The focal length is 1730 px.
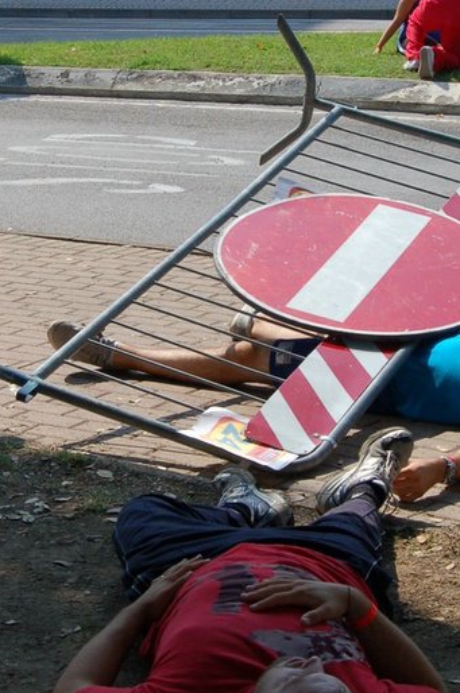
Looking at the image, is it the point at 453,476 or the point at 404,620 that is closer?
the point at 404,620

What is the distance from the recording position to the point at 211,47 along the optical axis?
17.3 meters

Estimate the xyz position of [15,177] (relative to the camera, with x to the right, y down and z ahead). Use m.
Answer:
(-1.41, -1.11, 11.38)

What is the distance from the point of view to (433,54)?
1489cm

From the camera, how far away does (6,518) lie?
530 cm

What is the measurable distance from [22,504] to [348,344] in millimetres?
1266

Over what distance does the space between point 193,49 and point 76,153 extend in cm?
494

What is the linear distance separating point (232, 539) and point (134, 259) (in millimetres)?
4438

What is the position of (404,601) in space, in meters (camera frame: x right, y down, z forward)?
(0.48, 0.70, 4.79)

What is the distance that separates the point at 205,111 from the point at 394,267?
859cm

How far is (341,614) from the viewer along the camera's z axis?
3.82 m

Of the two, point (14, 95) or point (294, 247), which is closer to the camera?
point (294, 247)

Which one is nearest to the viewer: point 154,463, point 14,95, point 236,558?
point 236,558

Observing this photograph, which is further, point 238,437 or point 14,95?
point 14,95

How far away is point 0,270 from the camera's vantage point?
335 inches

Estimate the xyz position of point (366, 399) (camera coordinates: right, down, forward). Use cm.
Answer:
(45, 17, 574)

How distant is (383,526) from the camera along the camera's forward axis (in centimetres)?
516

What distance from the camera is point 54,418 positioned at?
6.38m

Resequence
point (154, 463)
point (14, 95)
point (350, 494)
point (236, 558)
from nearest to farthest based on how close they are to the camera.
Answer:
point (236, 558) < point (350, 494) < point (154, 463) < point (14, 95)

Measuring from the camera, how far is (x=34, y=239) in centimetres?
924

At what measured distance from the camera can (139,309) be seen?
784 cm

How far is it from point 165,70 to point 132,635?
39.0ft

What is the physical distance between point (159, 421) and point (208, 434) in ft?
1.72
